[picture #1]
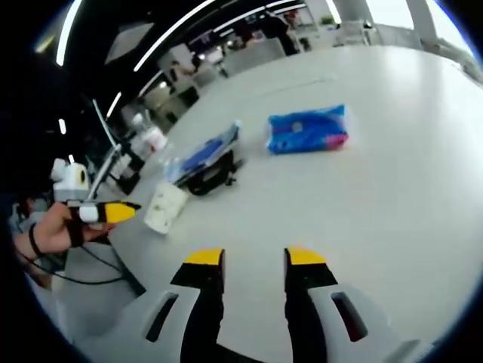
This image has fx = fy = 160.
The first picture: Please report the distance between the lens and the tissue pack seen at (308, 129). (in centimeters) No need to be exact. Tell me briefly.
I'd say 24cm.
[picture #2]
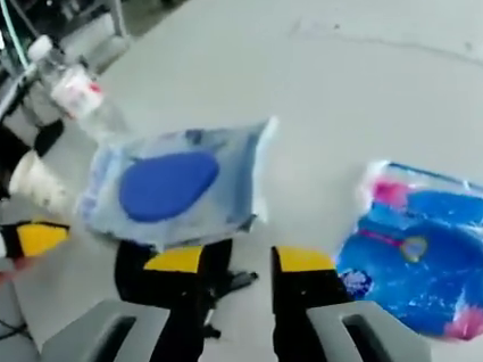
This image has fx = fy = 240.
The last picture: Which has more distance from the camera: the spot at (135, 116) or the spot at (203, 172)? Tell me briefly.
The spot at (135, 116) is further.
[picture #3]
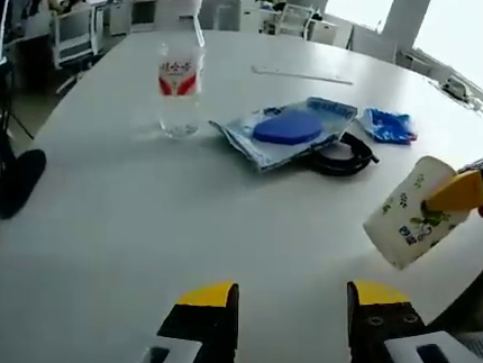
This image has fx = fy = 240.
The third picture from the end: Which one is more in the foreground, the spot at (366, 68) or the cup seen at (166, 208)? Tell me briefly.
The cup seen at (166, 208) is in front.
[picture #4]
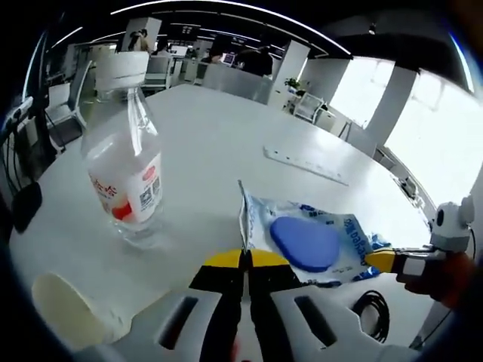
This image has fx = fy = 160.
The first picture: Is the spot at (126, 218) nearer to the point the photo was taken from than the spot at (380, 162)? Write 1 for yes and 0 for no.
0
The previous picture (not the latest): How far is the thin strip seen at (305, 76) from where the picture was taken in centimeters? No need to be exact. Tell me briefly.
It's about 55cm away.
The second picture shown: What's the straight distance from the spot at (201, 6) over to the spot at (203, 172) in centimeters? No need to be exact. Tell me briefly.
Close to 53cm.
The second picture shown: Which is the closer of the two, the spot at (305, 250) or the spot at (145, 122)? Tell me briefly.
That would be the spot at (305, 250).
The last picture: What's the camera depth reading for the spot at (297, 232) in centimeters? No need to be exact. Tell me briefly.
16cm or so.
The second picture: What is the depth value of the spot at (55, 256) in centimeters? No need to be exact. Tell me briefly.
It's 23cm away.
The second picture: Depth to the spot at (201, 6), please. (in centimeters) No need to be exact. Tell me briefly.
Around 49cm.
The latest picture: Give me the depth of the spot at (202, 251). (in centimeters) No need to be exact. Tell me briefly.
That's 16cm.
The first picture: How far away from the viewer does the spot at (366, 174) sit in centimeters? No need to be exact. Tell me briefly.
Its depth is about 16cm.
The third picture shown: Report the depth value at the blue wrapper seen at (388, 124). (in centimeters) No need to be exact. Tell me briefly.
39cm from the camera.
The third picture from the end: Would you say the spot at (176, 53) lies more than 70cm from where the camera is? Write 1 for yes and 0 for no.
0
